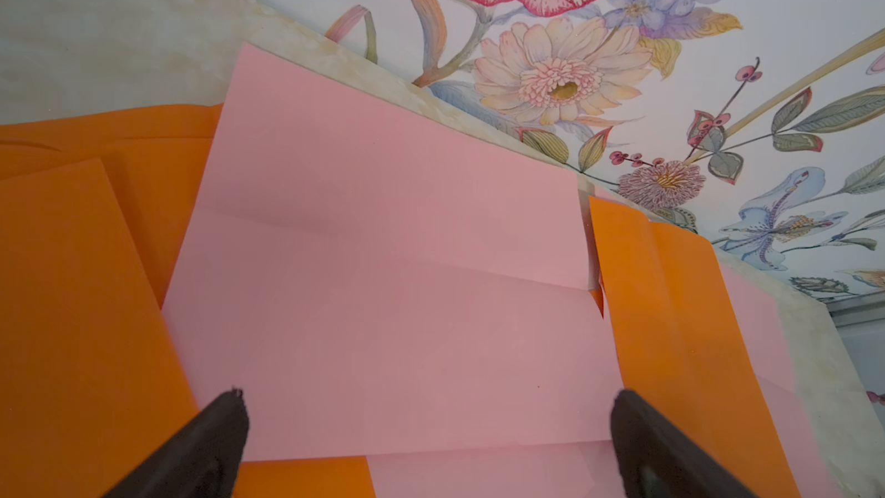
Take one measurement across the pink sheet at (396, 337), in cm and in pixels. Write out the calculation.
True size ≈ 22.6 cm
Edge pixels: (361, 454), (458, 133)
Apparent size = sqrt((458 - 361)^2 + (454 - 133)^2) = 335 px
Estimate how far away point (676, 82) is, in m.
0.304
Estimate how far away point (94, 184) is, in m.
0.168
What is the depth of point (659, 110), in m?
0.328
